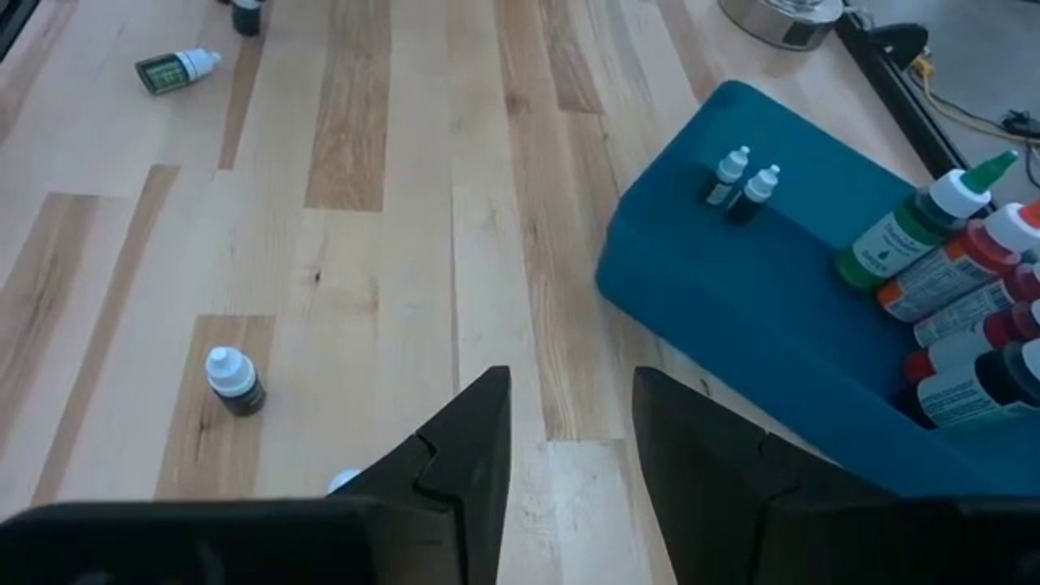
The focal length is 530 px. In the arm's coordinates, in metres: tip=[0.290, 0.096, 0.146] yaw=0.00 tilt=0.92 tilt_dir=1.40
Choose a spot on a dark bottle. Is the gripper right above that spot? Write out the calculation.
Dark bottle: at (983, 390)
Spot straight below the gripper: (464, 514)
Gap right in the image: about 0.262 m
Gap up in the image: about 0.061 m
Image right, in the arm's axes = (cos(yaw), sin(yaw)) = (cos(0.00), sin(0.00)) = (1.000, 0.000)
Image up, in the arm's axes = (-sin(yaw), cos(yaw)) = (0.000, 1.000)
Move = gap right * image right + gap up * image up = 0.262 * (1.000, 0.000) + 0.061 * (0.000, 1.000) = (0.262, 0.061) m
Target = tip + move = (0.290, 0.096) + (0.262, 0.061) = (0.552, 0.157) m
Distance to move = sqrt(0.262^2 + 0.061^2) = 0.269 m
Lined up (within 0.02 m)? 0.269 >= 0.02, so no
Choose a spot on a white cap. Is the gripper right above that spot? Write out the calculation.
White cap: at (229, 366)
Spot straight below the gripper: (464, 514)
Gap right in the image: about -0.106 m
Gap up in the image: about 0.047 m
Image right, in the arm's axes = (cos(yaw), sin(yaw)) = (cos(0.00), sin(0.00)) = (1.000, 0.000)
Image up, in the arm's axes = (-sin(yaw), cos(yaw)) = (0.000, 1.000)
Move = gap right * image right + gap up * image up = -0.106 * (1.000, 0.000) + 0.047 * (0.000, 1.000) = (-0.106, 0.047) m
Target = tip + move = (0.290, 0.096) + (-0.106, 0.047) = (0.184, 0.143) m
Distance to move = sqrt((-0.106)^2 + 0.047^2) = 0.116 m
Lined up (within 0.02 m)? 0.116 >= 0.02, so no
